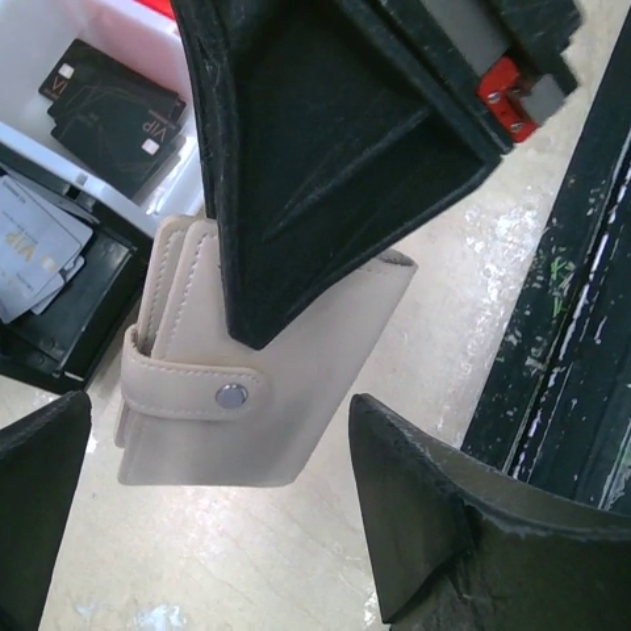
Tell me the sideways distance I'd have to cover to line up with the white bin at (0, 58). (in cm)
My estimate is 16.2 cm left.
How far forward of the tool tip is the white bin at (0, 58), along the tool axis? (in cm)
Roughly 29.0 cm ahead of the tips.
